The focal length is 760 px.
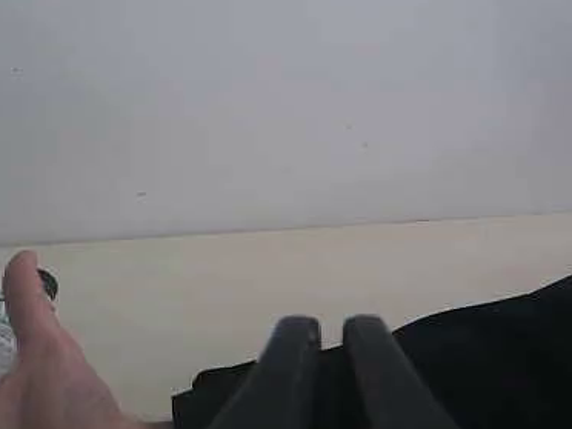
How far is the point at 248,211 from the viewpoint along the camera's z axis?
72.4cm

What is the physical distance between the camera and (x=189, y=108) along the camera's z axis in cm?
67.6

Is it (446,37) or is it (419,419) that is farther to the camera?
(446,37)

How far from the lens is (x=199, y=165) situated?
701 millimetres

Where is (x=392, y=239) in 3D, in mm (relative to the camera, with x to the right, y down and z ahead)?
(99, 23, 697)

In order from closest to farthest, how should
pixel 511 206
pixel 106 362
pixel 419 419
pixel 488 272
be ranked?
pixel 419 419 < pixel 106 362 < pixel 488 272 < pixel 511 206

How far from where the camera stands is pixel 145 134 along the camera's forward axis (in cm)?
68.5

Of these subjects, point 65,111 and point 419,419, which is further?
point 65,111

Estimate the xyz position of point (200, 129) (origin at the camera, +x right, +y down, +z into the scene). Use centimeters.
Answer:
(-7.7, -7.7, 68.6)

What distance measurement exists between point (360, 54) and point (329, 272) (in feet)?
0.64

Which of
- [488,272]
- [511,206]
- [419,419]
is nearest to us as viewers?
[419,419]

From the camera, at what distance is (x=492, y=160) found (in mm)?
714

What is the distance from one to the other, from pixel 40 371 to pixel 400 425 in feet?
0.84

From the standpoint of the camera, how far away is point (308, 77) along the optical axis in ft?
2.19

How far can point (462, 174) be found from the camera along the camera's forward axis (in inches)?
28.28

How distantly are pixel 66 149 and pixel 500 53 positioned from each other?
399 mm

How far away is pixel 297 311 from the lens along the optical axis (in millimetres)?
587

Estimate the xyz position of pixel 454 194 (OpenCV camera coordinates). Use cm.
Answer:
(16.3, -1.9, 72.7)

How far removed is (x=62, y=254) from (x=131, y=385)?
21.8 centimetres

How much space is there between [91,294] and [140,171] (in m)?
0.13

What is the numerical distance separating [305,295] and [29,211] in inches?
11.01

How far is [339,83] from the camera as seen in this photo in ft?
2.21
